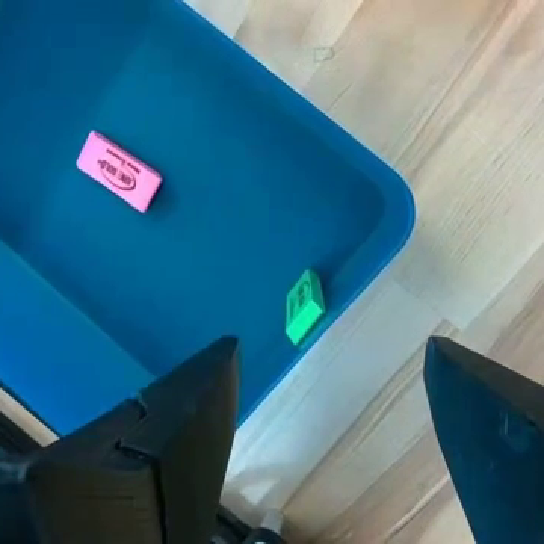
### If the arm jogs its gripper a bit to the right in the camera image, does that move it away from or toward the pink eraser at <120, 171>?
Away from.

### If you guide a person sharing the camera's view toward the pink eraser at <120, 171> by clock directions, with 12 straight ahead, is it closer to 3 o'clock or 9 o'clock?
9 o'clock.

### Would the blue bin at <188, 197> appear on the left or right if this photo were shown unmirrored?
Left.

